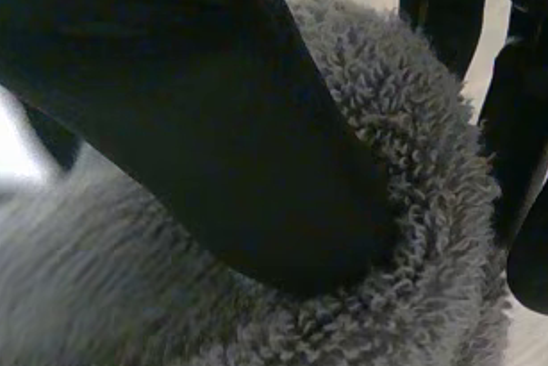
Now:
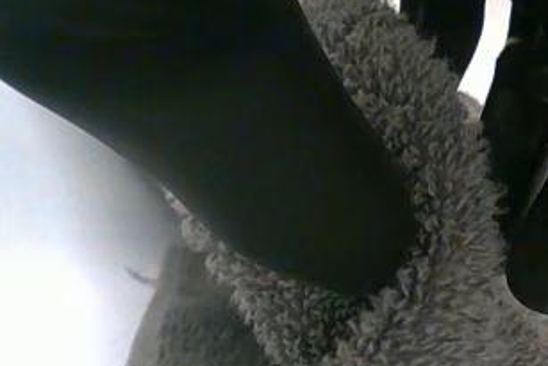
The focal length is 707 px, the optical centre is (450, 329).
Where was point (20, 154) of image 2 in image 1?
out of view
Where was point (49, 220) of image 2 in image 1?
out of view
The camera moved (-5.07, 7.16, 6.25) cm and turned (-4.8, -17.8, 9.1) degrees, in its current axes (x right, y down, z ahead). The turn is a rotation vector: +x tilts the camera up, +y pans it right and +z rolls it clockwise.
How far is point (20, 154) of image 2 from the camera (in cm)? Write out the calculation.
Same point in image 1: out of view, so can't triangulate
Estimated depth ≈ 29.5 cm
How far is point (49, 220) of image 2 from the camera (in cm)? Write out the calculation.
Same point in image 1: out of view, so can't triangulate
Estimated depth ≈ 27.6 cm
